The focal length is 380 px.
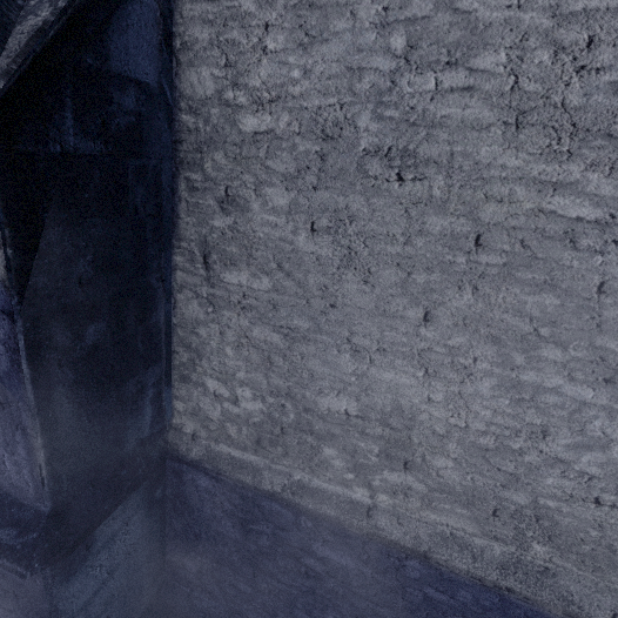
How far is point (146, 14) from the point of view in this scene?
2.22 metres

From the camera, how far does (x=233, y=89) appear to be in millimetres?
2387

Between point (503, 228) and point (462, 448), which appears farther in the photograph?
point (462, 448)

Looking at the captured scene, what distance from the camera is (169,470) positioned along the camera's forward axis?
3.37 meters

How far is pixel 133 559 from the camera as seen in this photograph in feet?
10.6

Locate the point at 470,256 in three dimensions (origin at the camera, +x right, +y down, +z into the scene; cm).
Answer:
(92, -29, 214)

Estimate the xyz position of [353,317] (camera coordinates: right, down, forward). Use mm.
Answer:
(295, 65, 2503)

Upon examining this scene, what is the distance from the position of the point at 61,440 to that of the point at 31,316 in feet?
2.85

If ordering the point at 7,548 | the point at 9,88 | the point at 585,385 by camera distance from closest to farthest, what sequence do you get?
1. the point at 9,88
2. the point at 585,385
3. the point at 7,548

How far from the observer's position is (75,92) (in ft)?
6.37

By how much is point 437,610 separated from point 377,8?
3908mm

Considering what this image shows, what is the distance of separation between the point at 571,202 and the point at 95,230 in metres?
2.59

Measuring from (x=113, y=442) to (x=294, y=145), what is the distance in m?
2.47

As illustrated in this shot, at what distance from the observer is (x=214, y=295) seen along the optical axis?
9.40 feet

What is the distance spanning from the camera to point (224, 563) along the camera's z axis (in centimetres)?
349

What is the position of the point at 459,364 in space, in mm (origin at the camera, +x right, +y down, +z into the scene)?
(943, 354, 2328)

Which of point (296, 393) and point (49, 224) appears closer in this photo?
point (49, 224)

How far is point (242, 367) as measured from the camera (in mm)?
2957

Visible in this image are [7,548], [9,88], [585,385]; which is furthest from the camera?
[7,548]

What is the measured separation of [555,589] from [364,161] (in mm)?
3013

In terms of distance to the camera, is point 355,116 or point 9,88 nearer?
point 9,88

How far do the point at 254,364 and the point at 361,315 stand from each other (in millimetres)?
964

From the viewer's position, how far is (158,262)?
2.79 m
